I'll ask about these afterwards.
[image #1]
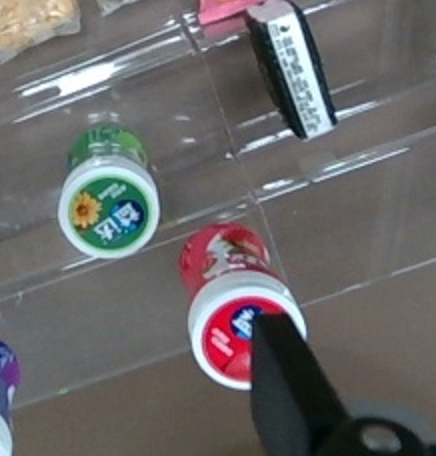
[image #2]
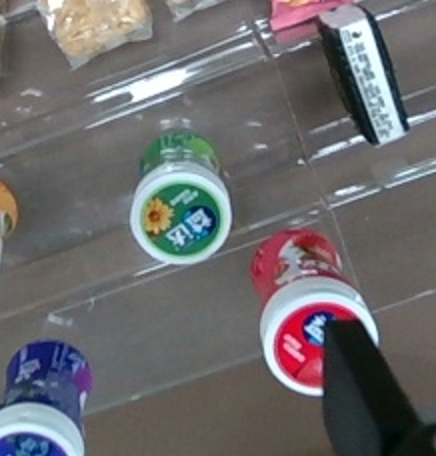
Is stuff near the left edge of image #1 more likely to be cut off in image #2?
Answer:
no
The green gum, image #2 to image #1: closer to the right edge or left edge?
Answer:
left edge
